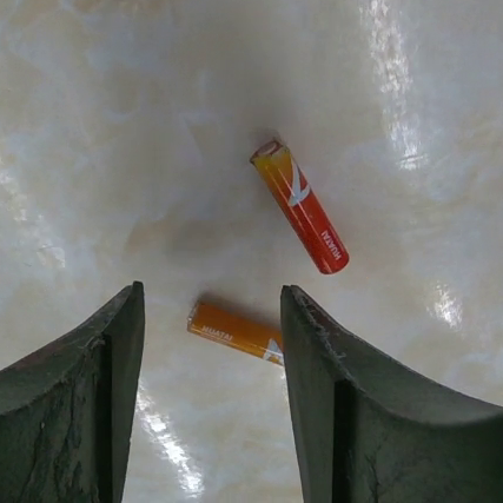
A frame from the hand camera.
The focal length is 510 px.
Looking at the image, is the thin orange cylindrical battery located at (275, 161) situated on the gripper's left or right?
Answer: right
What distance along the pointing axis separates the jaws from the thin orange cylindrical battery located at (275, 161)? (Unit: m) Just the number.
Answer: 0.021
